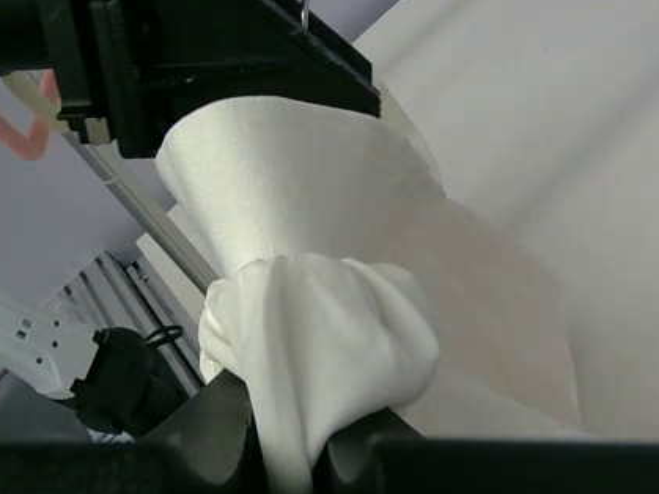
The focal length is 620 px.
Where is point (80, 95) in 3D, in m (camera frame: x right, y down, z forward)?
(-0.076, -0.047, 0.185)

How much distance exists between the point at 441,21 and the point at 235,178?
0.807 meters

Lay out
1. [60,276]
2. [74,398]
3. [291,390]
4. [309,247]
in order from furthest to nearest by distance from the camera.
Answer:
[60,276], [74,398], [309,247], [291,390]

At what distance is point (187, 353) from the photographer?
2.317ft

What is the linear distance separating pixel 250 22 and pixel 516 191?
49.9 centimetres

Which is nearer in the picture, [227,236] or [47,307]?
[227,236]

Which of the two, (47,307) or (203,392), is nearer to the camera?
(203,392)

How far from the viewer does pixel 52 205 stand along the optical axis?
79.4 centimetres

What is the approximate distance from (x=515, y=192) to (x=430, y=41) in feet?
0.982

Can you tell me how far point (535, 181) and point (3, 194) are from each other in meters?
0.628

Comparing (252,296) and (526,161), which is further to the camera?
(526,161)

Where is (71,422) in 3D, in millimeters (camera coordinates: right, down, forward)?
(-307, 209, 711)

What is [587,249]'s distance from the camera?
0.572 m

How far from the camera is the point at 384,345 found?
0.315ft

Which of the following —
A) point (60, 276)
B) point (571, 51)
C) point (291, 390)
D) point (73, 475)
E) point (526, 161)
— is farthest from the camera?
point (60, 276)

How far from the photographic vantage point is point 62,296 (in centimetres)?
85.5

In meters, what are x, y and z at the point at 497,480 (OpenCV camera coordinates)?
(0.009, 0.013, 0.034)

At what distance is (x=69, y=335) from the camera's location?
20.52 inches

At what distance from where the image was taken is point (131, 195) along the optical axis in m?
0.495

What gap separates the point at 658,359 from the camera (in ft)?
1.619

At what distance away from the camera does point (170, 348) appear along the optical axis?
0.712 m

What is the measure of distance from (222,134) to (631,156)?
583mm

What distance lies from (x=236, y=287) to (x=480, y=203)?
576mm
